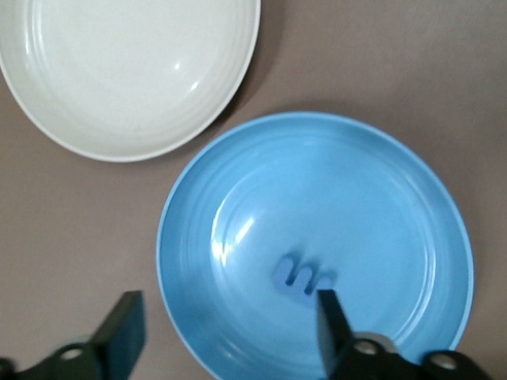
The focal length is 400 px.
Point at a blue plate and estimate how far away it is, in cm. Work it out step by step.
Position in the image: (299, 203)
Endpoints: (165, 301), (452, 199)
Size in pixels = sqrt((452 - 165)^2 + (301 - 199)^2) = 305 px
True size ≈ 19.5 cm
Depth = focal length * true size / size in pixels = 400 * 19.5 / 305 = 25.6 cm
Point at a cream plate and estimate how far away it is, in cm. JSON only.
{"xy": [125, 9], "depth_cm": 28.8}
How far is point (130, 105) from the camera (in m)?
0.297
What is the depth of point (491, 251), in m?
0.248
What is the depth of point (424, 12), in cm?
24.3
